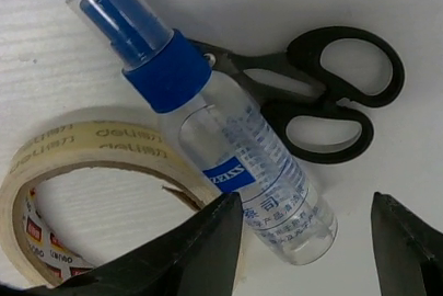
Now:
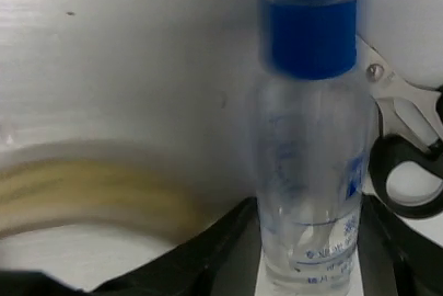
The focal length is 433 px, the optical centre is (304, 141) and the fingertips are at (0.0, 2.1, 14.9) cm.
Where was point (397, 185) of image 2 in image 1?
[311, 139]
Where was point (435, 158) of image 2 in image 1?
[322, 105]
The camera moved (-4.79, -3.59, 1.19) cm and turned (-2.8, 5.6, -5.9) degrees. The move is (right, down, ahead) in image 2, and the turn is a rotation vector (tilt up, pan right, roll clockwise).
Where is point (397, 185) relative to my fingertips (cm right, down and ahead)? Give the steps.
Match in image 1: (311, 139)
Lens distortion: small
Without the rotation = (311, 139) rotated by (2.8, -5.6, 5.9) degrees = (270, 116)
Shift in x = 270 - 397 = -127 px
Pixels from centre = 270 - 304 = -34 px
Depth = (focal length * move right - pixels from centre * move ahead) / shift = (433 * (-4.79) - (-34) * 1.19) / (-127) = (-2074.07 - (-40.46)) / (-127) = -2033.61 / (-127) = 16.0 cm
Right of the camera = (x - centre x) * depth / focal length = (397 - 304) * 16.0 / 433 = 3.4 cm
Down from the camera = (y - centre y) * depth / focal length = (185 - 141) * 16.0 / 433 = 1.6 cm
From the fingertips = (right, down, depth) - fingertips = (3.4, 1.6, 16.0) - (0.0, 2.1, 14.9) = (3.4, -0.5, 1.1) cm
Would closing now pinch that exact spot? maybe
